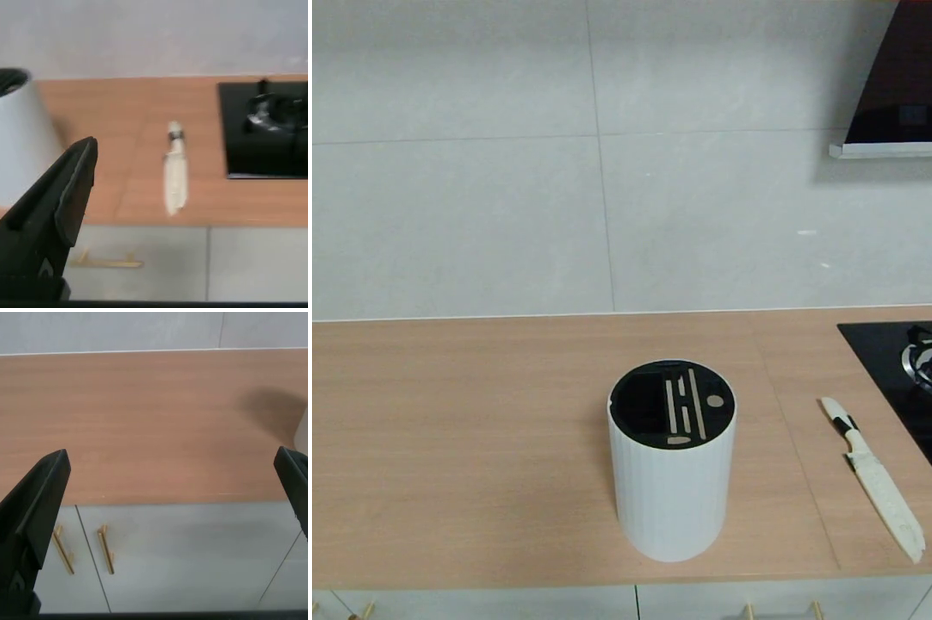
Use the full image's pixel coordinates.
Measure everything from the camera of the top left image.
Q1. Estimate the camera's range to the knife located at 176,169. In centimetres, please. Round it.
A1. 53cm.

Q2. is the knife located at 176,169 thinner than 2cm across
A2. Nope.

